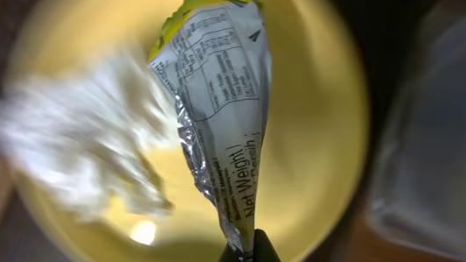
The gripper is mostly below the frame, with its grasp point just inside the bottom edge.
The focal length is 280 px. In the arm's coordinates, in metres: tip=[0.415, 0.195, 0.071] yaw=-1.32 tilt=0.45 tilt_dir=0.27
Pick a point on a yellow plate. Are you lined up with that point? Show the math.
Yellow plate: pixel (314, 145)
Spot straight below the gripper: (244, 213)
Offset right in the image ≈ 0.040 m
Offset up in the image ≈ 0.039 m
Image right, in the arm's axes = (cos(yaw), sin(yaw)) = (cos(-1.32), sin(-1.32)) = (0.248, -0.969)
Image up, in the arm's axes = (-sin(yaw), cos(yaw)) = (0.969, 0.248)
Move = offset right · image right + offset up · image up = 0.040 · (0.248, -0.969) + 0.039 · (0.969, 0.248) = (0.048, -0.029) m
New position = tip + move = (0.415, 0.195) + (0.048, -0.029) = (0.463, 0.166) m
Distance to move = √(0.048² + (-0.029)²) = 0.056 m
Lined up (within 0.02 m)? 0.056 ≥ 0.02, so no
